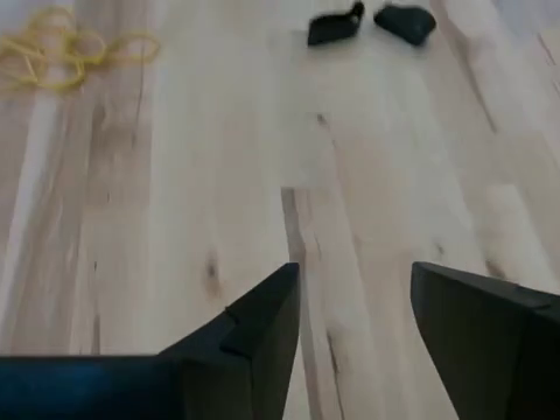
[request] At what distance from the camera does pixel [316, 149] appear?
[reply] About 28.4 centimetres
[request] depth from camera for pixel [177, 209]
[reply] About 26.6 centimetres
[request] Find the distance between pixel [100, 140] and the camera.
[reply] About 29.2 centimetres
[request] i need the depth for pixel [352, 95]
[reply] About 30.6 centimetres
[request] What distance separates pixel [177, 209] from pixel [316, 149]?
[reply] About 10.8 centimetres
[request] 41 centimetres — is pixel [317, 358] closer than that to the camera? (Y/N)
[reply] Y
